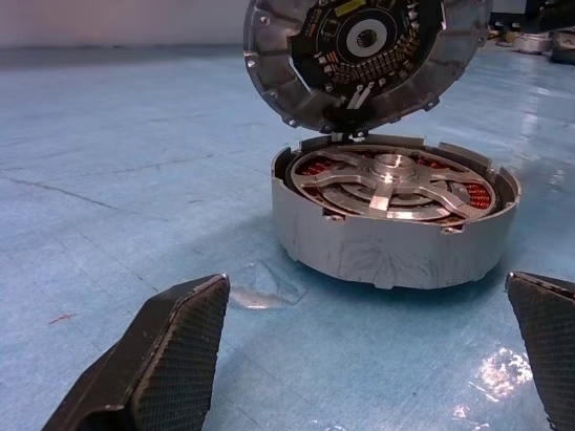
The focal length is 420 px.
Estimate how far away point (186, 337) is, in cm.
7.7
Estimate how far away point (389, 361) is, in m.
0.116
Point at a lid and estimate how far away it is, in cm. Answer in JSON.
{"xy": [346, 67], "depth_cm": 16.0}
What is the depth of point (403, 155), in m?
0.165
